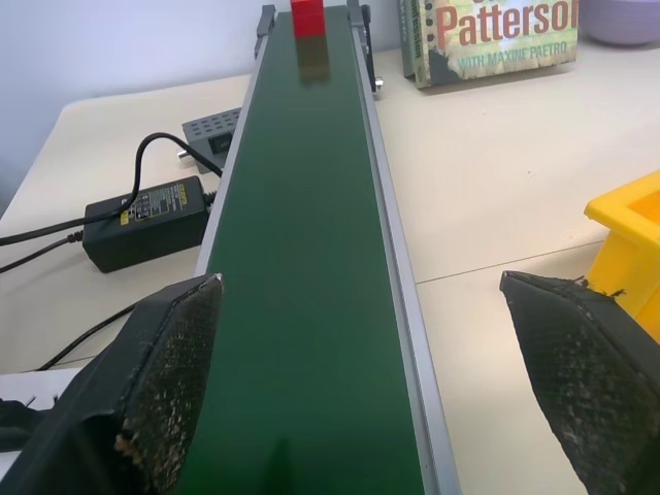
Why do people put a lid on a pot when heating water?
A lid keeps the heat in, so the water boils sooner.

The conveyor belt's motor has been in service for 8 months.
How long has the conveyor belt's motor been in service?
It has been in service for 8 months.

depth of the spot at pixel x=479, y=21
41.5 cm

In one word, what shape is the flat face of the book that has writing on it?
Rectangular

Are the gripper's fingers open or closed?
They are open.

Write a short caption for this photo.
Robot gripper above a green conveyor belt

